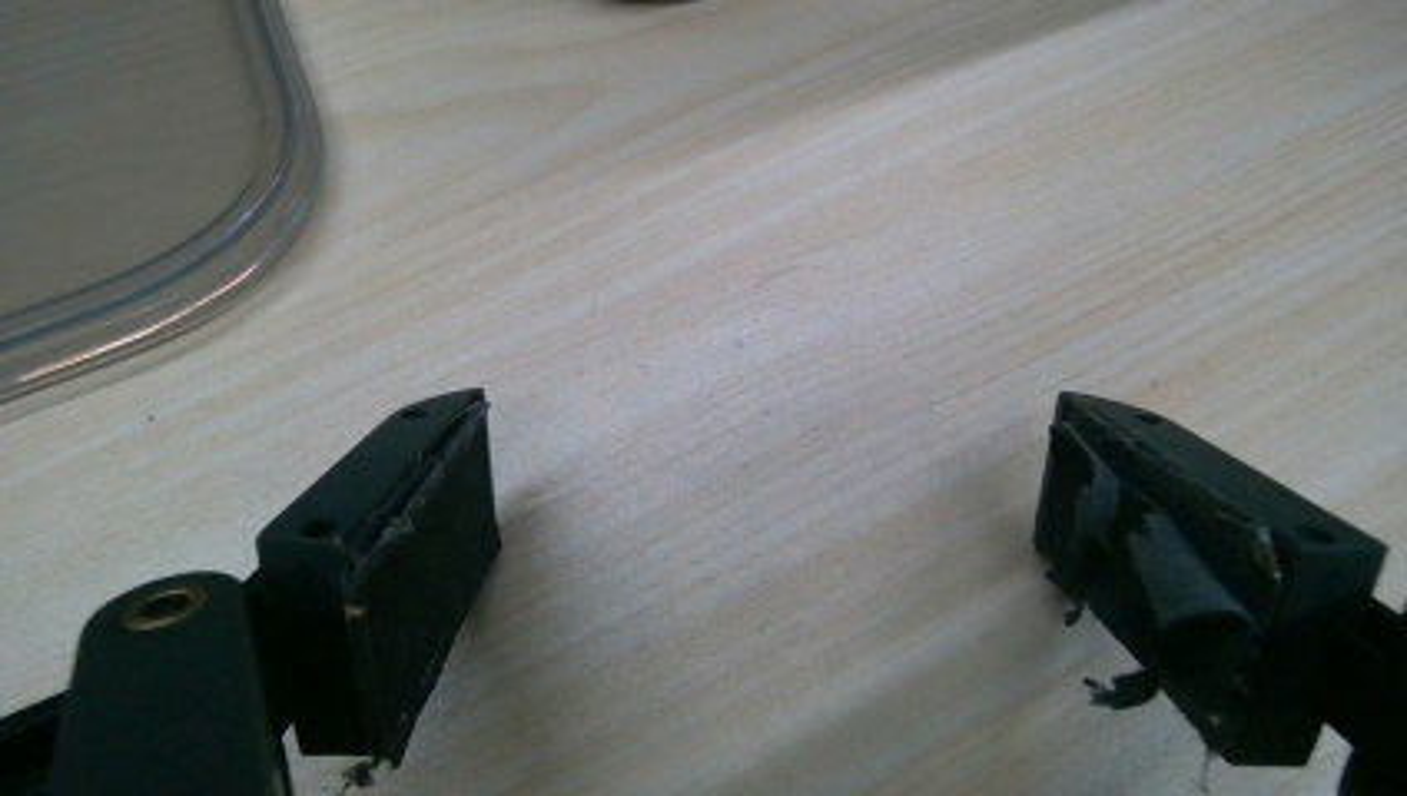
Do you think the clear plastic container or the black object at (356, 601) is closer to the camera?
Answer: The black object.
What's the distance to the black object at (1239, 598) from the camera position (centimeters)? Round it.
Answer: 7cm.
